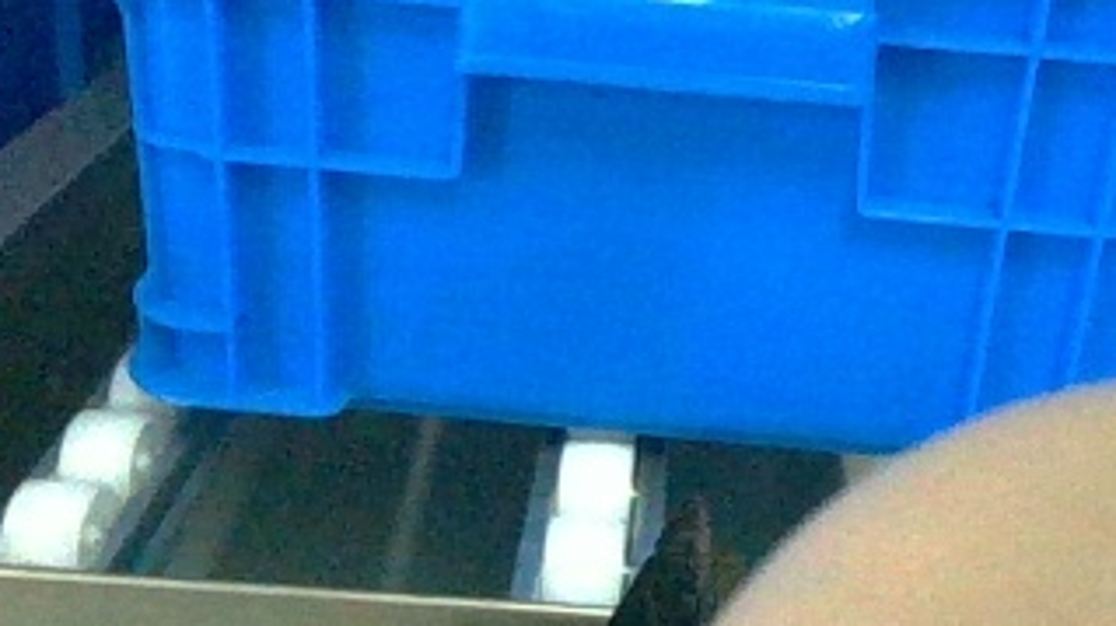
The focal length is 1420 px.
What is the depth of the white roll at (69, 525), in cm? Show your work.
Physical span ≈ 2.7 cm
Endpoints: (6, 518), (110, 531)
Span in pixels = √((110 - 6)² + (531 - 518)²) = 105 px
Distance from the camera = focal length · physical span / span in pixels = 1420 · 2.7 / 105 = 36.5 cm
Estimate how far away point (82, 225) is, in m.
0.53
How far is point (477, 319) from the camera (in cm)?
41.0
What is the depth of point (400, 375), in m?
0.42
